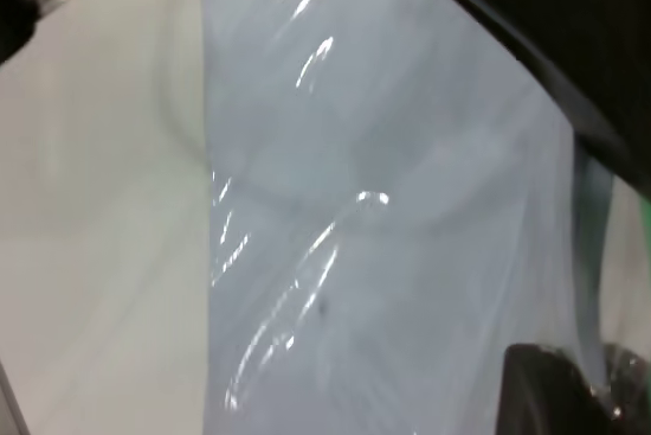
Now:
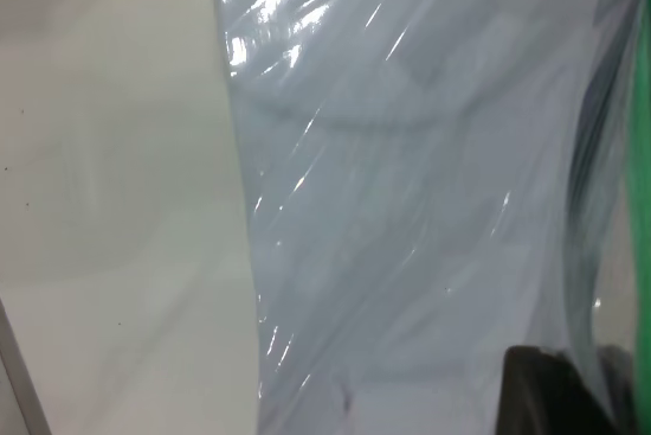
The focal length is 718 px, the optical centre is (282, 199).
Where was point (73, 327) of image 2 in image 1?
[39, 293]
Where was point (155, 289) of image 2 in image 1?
[126, 253]
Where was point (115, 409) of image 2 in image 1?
[84, 380]
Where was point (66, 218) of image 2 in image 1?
[29, 175]
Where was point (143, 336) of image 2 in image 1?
[114, 303]
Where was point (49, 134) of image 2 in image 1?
[8, 82]
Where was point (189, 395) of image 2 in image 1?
[164, 366]
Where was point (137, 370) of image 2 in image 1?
[108, 339]
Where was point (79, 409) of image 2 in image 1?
[46, 380]
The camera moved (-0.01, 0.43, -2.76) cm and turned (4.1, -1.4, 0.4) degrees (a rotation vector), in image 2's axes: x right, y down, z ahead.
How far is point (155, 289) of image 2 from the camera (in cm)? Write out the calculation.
In image 1: (126, 253)
Lens distortion: small
With the camera's turn undone = (126, 253) rotated by (-4.1, 1.4, -0.4) degrees = (144, 306)
Disparity in y = 306 - 289 = 17 px
Pixels from centre = 306 - 199 = 107 px
Depth = (focal length * move down - pixels from centre * move ahead) / disparity = (718 * 0.43 - 107 * (-2.76)) / 17 = (308.74 - (-295.32)) / 17 = 604.06 / 17 = 35.5 cm
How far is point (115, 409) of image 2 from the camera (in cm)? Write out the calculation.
In image 1: (84, 380)
Lens distortion: small
With the camera's turn undone = (84, 380) rotated by (-4.1, 1.4, -0.4) degrees = (100, 436)
Disparity in y = 436 - 409 = 27 px
Pixels from centre = 436 - 199 = 237 px
Depth = (focal length * move down - pixels from centre * move ahead) / disparity = (718 * 0.43 - 237 * (-2.76)) / 27 = (308.74 - (-654.12)) / 27 = 962.86 / 27 = 35.7 cm
